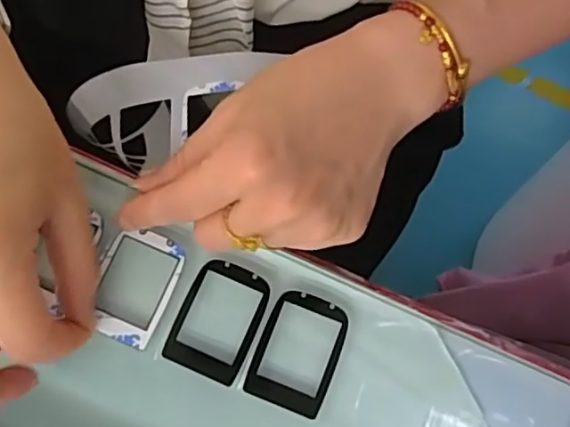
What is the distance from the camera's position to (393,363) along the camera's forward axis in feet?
0.944

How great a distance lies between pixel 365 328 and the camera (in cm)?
28.9

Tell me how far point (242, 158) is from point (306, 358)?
0.334 ft

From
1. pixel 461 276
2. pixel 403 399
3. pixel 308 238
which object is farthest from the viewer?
pixel 461 276

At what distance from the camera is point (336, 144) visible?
25.5 cm

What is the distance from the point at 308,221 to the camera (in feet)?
0.819

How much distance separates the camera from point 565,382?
28.7 cm

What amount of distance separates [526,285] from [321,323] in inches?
12.69

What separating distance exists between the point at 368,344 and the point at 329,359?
20mm

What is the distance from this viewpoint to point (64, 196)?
24.7 cm

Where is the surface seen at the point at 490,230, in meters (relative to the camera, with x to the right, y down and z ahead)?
(0.336, 0.028, 1.026)

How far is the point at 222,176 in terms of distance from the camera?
0.240 m

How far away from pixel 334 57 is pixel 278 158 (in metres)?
0.060

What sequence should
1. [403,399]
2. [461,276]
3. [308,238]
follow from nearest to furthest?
[308,238] < [403,399] < [461,276]

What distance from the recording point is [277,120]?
242 millimetres

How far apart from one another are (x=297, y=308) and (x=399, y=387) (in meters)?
0.059

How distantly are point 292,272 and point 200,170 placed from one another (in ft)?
0.246

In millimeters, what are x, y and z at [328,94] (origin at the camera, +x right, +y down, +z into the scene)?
(18, -49, 259)

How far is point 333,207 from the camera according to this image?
0.839ft

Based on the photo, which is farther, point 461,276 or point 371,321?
point 461,276

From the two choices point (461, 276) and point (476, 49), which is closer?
point (476, 49)

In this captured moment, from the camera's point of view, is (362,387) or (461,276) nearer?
(362,387)

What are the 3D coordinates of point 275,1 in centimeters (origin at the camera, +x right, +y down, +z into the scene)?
(-0.5, -11.8, 34.6)
